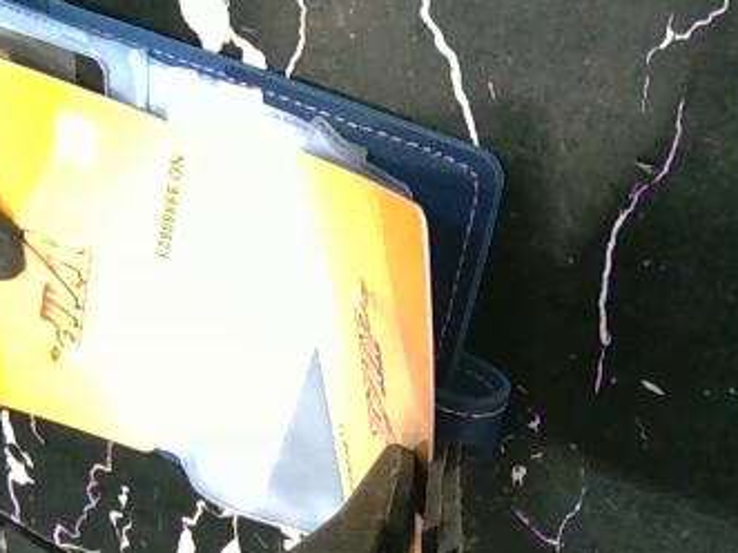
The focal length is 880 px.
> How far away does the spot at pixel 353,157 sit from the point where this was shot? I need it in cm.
~16.3 cm
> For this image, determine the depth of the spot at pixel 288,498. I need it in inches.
~8.0 in
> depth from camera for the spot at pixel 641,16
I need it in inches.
~5.2 in
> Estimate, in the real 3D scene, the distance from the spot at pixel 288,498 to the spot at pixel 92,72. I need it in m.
~0.099 m
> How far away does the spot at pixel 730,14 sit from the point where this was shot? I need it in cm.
~12.4 cm
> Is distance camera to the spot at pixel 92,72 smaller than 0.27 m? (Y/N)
Y
